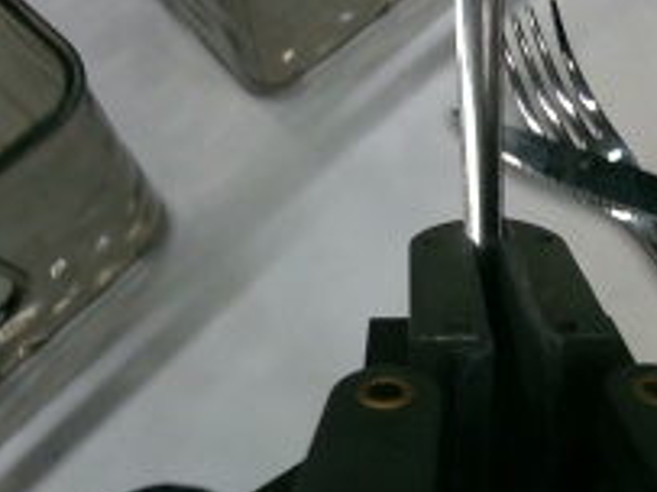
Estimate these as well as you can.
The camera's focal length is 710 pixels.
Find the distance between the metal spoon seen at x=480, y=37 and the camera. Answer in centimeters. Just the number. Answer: 8.9
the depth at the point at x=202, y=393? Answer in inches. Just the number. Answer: 7.2
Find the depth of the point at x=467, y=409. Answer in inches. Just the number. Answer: 3.0
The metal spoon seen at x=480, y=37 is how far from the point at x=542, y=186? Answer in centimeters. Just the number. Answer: 11.5
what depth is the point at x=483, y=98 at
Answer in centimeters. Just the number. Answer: 9.0
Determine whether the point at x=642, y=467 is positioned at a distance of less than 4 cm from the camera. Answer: No.
